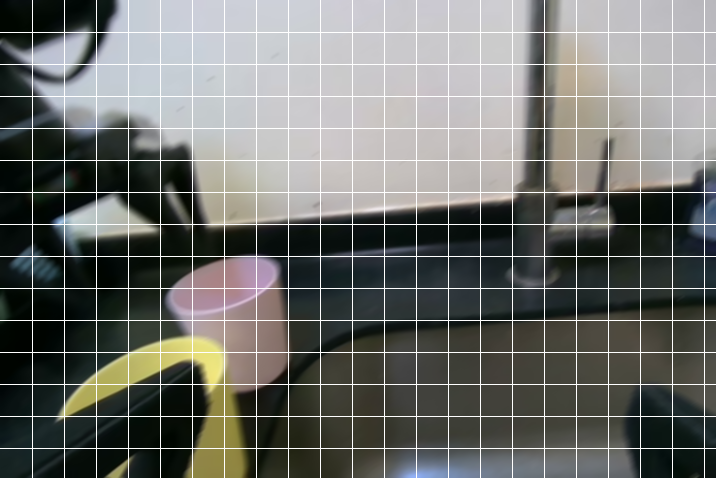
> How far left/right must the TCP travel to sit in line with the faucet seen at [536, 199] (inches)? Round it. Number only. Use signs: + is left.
-4
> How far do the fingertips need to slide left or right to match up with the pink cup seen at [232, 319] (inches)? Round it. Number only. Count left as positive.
5
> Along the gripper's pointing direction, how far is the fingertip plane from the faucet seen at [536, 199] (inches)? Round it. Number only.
11
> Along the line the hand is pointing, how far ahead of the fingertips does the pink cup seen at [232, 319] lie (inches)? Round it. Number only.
6
